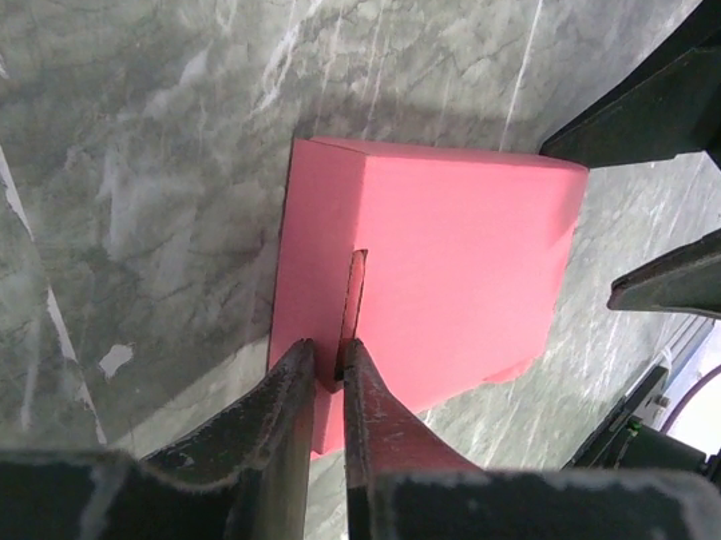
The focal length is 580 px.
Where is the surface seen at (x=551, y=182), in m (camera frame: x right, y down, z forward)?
(0.066, -0.030, 0.202)

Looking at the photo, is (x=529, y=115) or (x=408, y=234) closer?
(x=408, y=234)

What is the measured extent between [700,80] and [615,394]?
0.311 metres

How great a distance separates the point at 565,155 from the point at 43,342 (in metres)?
0.199

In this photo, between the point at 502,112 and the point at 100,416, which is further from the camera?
the point at 502,112

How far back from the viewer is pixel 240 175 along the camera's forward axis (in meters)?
0.138

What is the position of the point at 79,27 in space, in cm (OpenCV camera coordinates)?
(-5.1, -4.4, 10.4)

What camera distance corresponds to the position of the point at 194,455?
0.252 feet

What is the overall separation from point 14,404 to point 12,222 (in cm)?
3.8

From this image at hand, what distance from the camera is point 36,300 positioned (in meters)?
0.112

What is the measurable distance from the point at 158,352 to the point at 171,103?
5.7cm

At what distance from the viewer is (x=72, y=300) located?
118 millimetres

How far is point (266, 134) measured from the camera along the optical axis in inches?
5.53

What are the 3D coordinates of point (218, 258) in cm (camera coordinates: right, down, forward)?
(-3.5, -0.3, 14.1)

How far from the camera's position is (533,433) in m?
0.348

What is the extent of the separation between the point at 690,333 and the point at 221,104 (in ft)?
2.026

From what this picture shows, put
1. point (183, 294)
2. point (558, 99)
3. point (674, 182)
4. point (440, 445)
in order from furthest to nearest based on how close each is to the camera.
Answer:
point (674, 182)
point (558, 99)
point (183, 294)
point (440, 445)

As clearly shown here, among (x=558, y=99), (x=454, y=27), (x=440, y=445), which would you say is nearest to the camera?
(x=440, y=445)

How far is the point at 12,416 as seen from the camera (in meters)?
0.115

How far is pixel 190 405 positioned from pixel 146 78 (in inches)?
3.18

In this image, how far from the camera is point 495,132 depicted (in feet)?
0.705

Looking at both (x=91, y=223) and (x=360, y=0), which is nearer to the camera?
(x=91, y=223)

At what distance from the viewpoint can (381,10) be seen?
15.5cm
